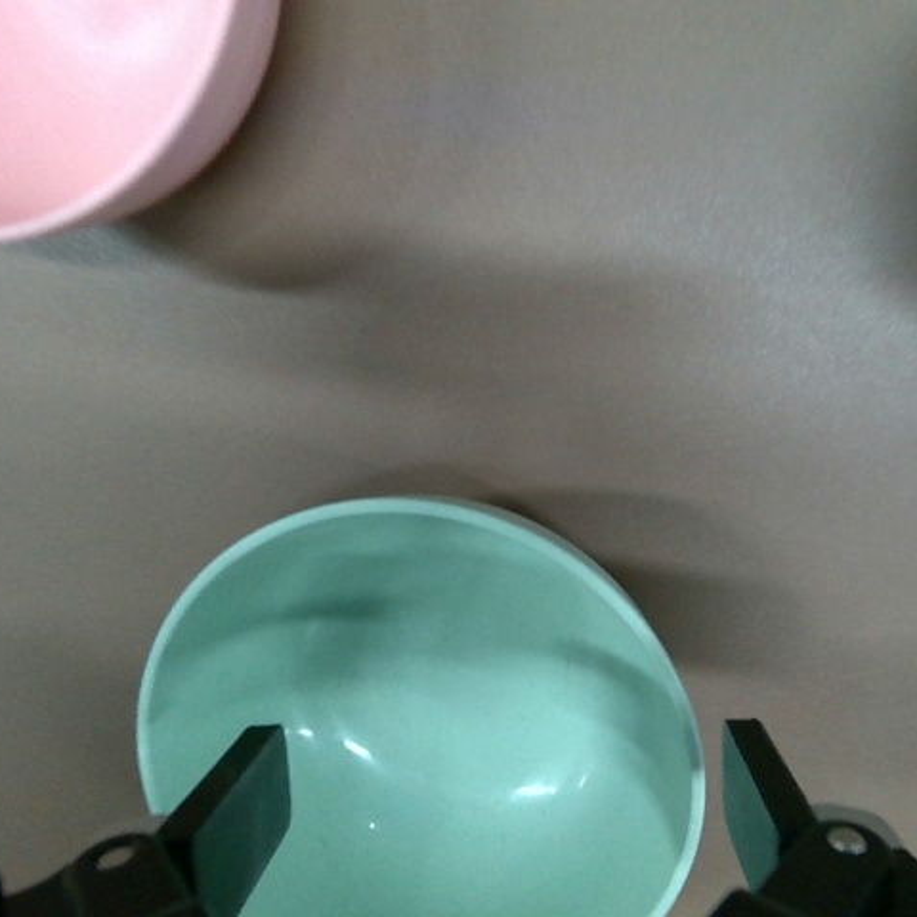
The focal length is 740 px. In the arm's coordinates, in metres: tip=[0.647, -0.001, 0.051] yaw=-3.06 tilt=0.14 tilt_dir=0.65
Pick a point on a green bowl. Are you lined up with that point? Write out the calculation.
Green bowl: pixel (482, 707)
Spot straight below the gripper: (537, 638)
Error right in the picture ≈ -0.017 m
Error up in the picture ≈ -0.024 m
Picture right, in the arm's axes = (cos(yaw), sin(yaw)) = (cos(-3.06), sin(-3.06)) = (-0.997, -0.082)
Picture up, in the arm's axes = (-sin(yaw), cos(yaw)) = (0.082, -0.997)
Move = error right · picture right + error up · picture up = -0.017 · (-0.997, -0.082) + (-0.024) · (0.082, -0.997) = (0.015, 0.025) m
Target = tip + move = (0.647, -0.001) + (0.015, 0.025) = (0.662, 0.024) m
Length of the move = √(0.015² + 0.025²) = 0.029 m
Lined up (within 0.02 m)? 0.029 ≥ 0.02, so no
